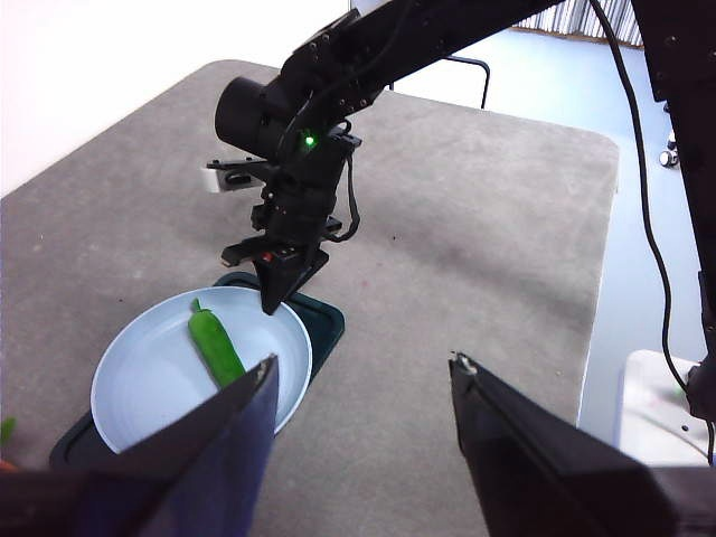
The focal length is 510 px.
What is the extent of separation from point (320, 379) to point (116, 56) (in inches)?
25.39

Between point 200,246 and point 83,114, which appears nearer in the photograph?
point 200,246

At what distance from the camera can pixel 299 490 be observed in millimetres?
427

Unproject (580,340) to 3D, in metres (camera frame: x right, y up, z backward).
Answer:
(0.225, -0.075, -0.537)

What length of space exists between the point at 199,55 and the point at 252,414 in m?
1.006

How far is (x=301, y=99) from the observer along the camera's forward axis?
1.271 ft

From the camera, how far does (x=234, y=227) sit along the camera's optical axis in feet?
2.177

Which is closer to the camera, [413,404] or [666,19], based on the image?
[666,19]

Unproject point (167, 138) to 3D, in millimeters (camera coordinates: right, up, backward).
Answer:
(-320, 211, -819)

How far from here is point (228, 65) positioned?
1.005 meters

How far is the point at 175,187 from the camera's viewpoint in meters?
0.725

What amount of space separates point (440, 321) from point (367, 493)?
201 mm

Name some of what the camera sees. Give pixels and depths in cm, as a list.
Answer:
- plate (140, 387): 47.4 cm
- pepper (218, 349): 49.2 cm

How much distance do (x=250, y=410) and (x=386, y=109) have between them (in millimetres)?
844

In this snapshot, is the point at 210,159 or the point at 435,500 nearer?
the point at 435,500

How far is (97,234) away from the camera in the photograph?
25.74 inches

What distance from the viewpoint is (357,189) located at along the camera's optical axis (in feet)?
2.384

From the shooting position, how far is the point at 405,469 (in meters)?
0.439
